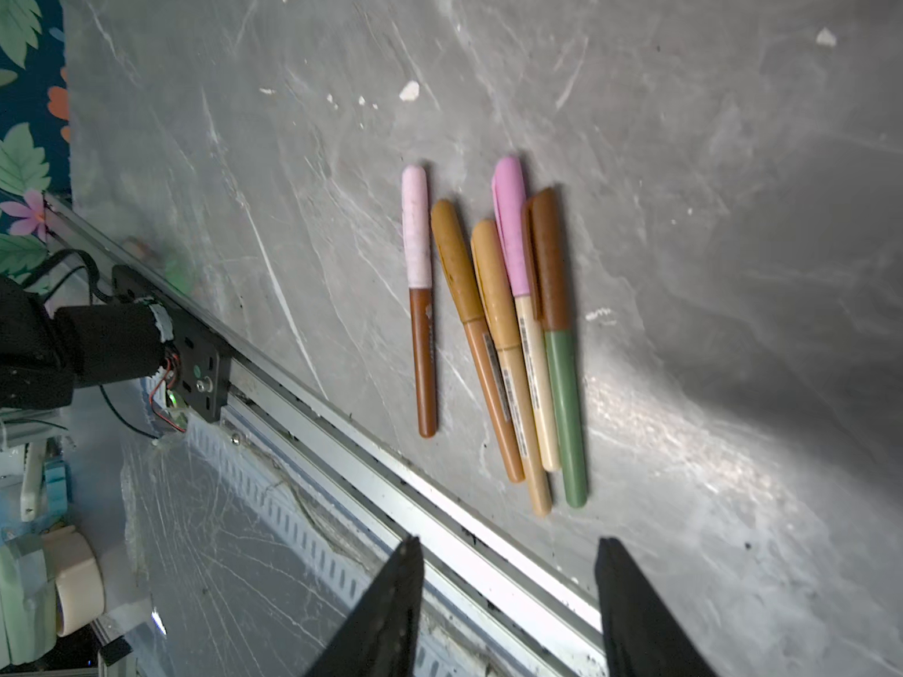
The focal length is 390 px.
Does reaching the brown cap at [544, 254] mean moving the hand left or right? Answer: right
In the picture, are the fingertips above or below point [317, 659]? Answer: above
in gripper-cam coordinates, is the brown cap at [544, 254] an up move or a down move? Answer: up
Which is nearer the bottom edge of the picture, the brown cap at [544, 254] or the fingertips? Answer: the fingertips
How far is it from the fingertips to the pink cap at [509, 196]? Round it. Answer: roughly 13cm
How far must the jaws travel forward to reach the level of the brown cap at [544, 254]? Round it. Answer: roughly 10cm
